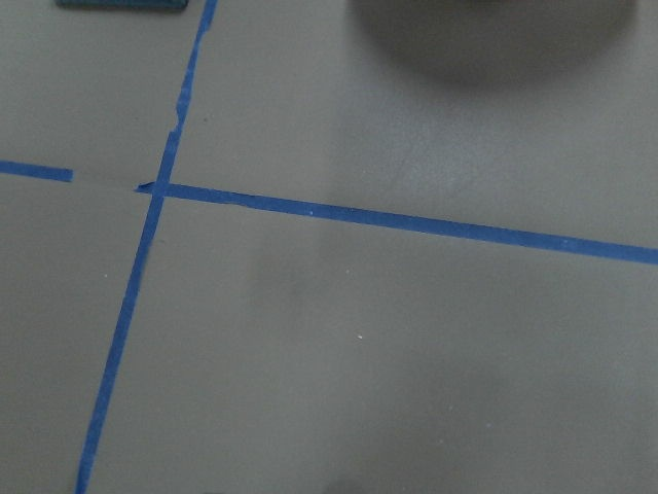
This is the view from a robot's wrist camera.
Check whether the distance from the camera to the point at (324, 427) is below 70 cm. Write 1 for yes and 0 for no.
1
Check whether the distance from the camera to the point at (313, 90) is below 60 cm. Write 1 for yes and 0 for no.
1
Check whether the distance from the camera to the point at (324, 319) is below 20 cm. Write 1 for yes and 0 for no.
0
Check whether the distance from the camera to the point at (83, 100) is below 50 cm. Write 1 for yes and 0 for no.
1
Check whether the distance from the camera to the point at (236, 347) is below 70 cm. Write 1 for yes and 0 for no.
1
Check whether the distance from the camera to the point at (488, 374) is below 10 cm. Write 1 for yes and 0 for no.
0
